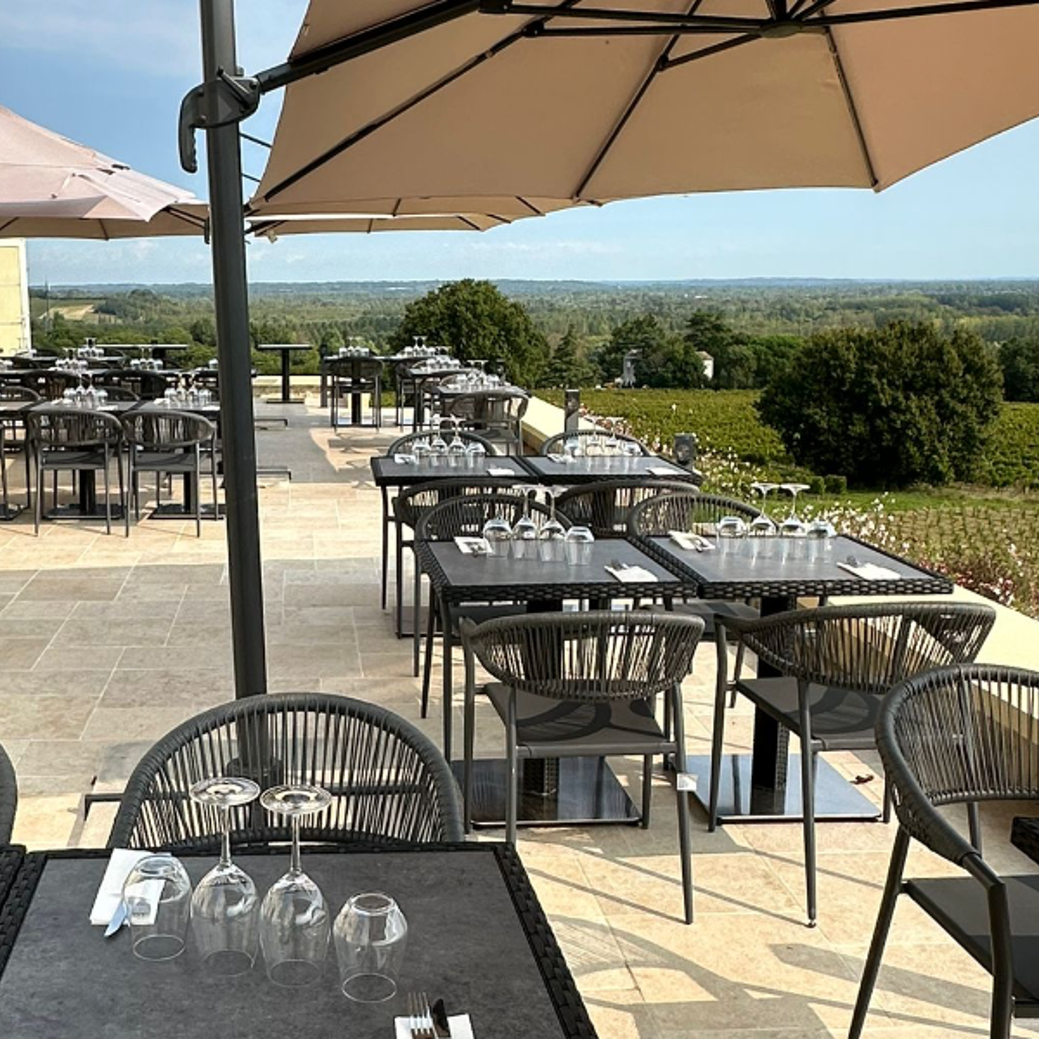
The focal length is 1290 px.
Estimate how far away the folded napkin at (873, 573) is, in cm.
393.0
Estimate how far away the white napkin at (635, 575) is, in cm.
394.7
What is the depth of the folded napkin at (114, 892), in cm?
187.1
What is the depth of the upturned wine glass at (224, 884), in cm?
174.5
